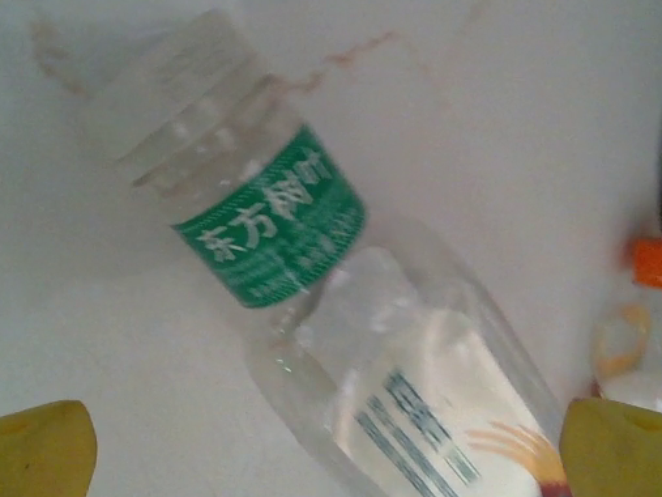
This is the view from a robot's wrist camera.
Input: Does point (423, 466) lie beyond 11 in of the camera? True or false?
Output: false
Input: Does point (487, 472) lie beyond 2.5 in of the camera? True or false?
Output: true
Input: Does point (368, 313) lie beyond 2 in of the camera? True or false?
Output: true
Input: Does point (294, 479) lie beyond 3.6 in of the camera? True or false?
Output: true
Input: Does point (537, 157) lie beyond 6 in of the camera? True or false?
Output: true
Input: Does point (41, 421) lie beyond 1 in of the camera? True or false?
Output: true
